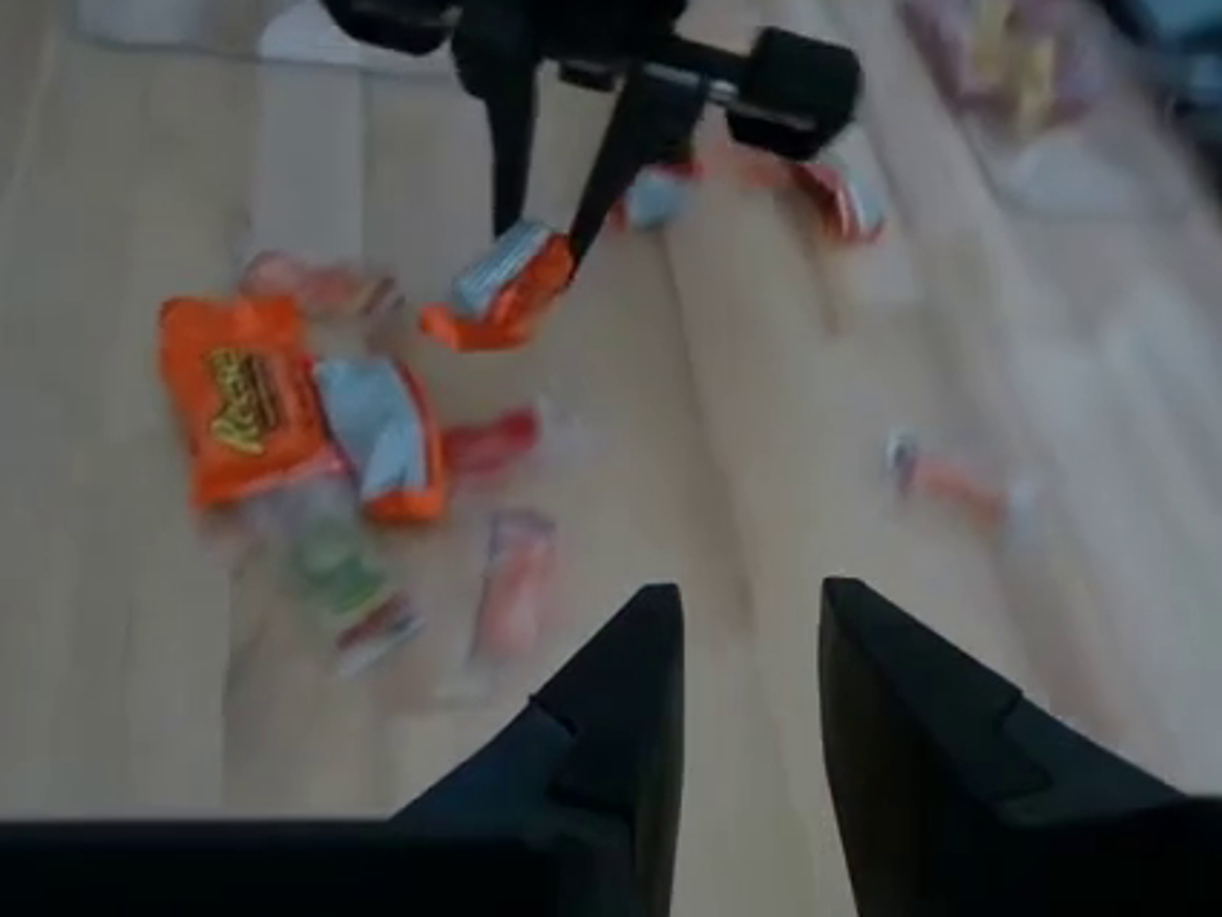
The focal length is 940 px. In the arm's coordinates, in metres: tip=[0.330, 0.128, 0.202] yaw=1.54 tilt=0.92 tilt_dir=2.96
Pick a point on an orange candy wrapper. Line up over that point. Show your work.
Orange candy wrapper: at (237, 346)
Where the gripper would land: (537, 869)
Error right in the image ≈ -0.124 m
Error up in the image ≈ 0.174 m
Image right, in the arm's axes = (cos(yaw), sin(yaw)) = (cos(1.54), sin(1.54)) = (0.031, 1.000)
Image up, in the arm's axes = (-sin(yaw), cos(yaw)) = (-1.000, 0.031)
Move = error right × image right + error up × image up = -0.124 × (0.031, 1.000) + 0.174 × (-1.000, 0.031) = (-0.178, -0.119) m
Target = tip + move = (0.330, 0.128) + (-0.178, -0.119) = (0.152, 0.009) m
Distance to move = √((-0.178)² + (-0.119)²) = 0.214 m
Lined up already (within 0.02 m)? 0.214 ≥ 0.02, so no
